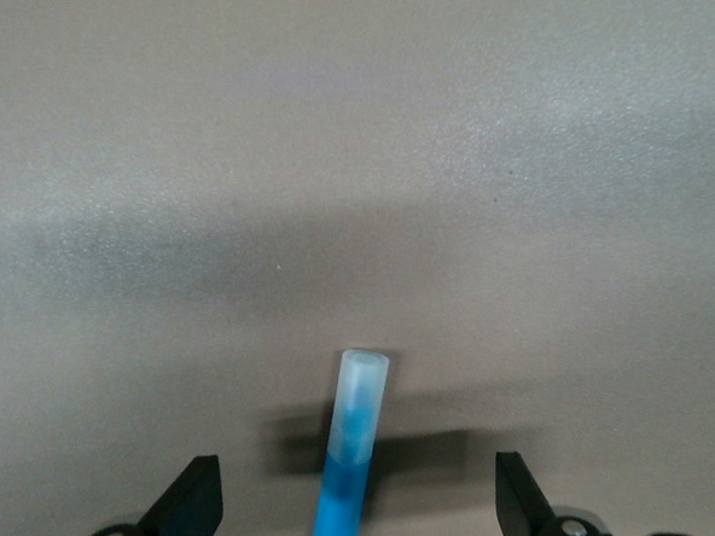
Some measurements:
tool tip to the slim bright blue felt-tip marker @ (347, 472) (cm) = 1.4
